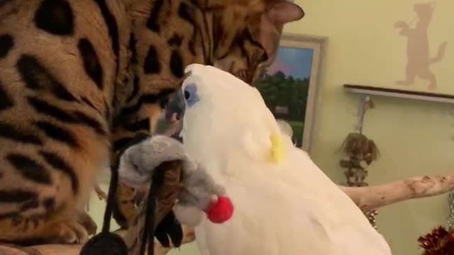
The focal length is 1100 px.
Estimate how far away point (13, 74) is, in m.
1.52
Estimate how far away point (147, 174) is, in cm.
107.7
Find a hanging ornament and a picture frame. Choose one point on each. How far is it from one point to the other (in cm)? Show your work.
Hanging ornament: pixel (359, 154), depth ≈ 314.6 cm
Picture frame: pixel (297, 80), depth ≈ 320.4 cm
Difference in the image plane ≈ 27.7 cm
Depth difference = 320.4 - 314.6 = 5.8 cm
Straight-line distance = √(difference in the image plane² + depth difference²) = √(27.7² + 5.8²) = 28.3 cm
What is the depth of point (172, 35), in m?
1.72
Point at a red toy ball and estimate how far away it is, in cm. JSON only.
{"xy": [220, 210], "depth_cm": 107.6}
